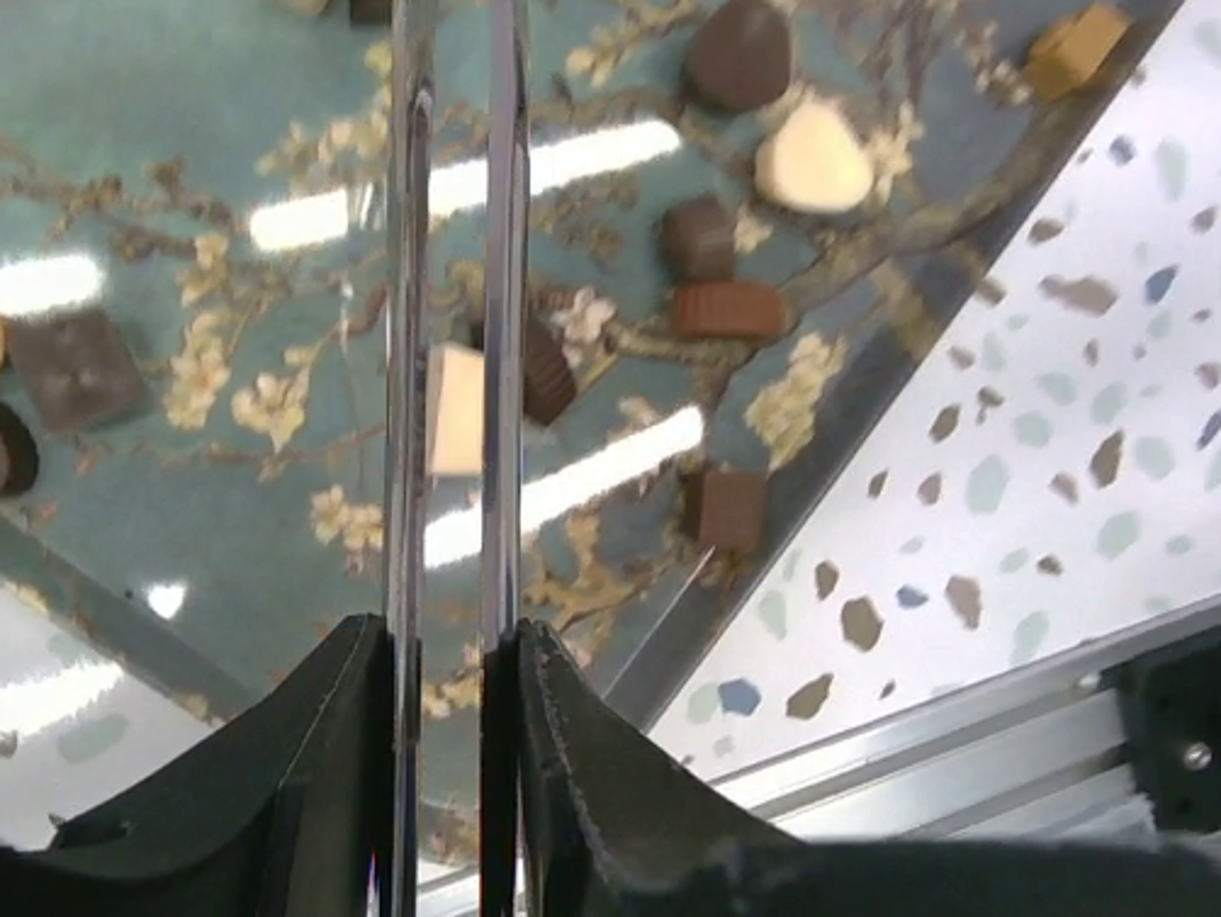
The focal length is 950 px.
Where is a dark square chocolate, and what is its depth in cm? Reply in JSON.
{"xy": [76, 366], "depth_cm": 24.5}
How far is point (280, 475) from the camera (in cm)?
27.4
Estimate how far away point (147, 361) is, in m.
0.265
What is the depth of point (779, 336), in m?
0.284
